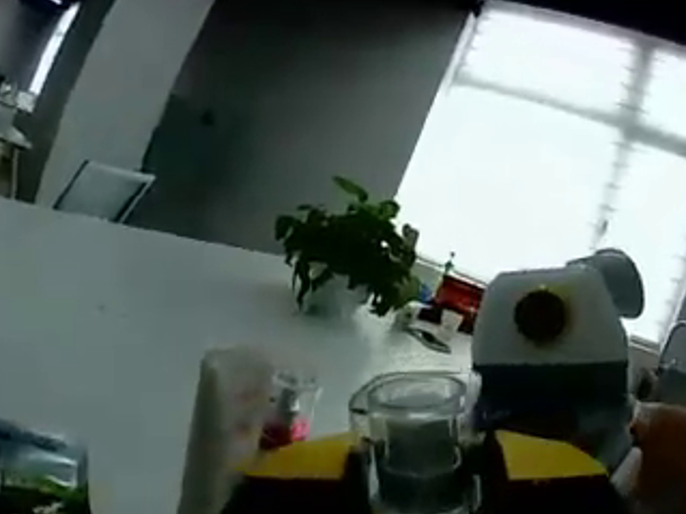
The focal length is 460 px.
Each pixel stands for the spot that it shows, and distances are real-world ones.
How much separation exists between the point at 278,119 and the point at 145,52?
1086mm

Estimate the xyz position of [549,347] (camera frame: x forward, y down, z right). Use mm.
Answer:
(187, 42, 92)

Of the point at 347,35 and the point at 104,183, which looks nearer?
the point at 104,183

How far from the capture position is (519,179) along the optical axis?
241.3 cm

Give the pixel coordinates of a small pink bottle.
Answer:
(289,407)

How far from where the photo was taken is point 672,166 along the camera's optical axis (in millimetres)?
1993

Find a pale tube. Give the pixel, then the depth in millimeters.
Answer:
(231,413), 212 millimeters

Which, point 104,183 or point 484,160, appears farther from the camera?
point 484,160

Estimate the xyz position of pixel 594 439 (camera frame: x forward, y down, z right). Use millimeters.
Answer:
(147, 74, 95)

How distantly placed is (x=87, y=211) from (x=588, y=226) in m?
2.341

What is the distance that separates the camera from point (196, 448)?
207mm

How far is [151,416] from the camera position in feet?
1.390

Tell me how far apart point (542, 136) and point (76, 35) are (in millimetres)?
3069

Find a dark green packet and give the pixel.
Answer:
(20, 493)

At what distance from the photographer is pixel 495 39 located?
2.546 metres

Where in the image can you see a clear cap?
(418, 457)

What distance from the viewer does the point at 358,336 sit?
3.463 ft

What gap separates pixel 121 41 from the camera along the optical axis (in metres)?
2.392

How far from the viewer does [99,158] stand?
8.673ft

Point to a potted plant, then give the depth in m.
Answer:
[353,241], 1.065 m

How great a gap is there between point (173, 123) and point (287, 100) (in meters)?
1.155
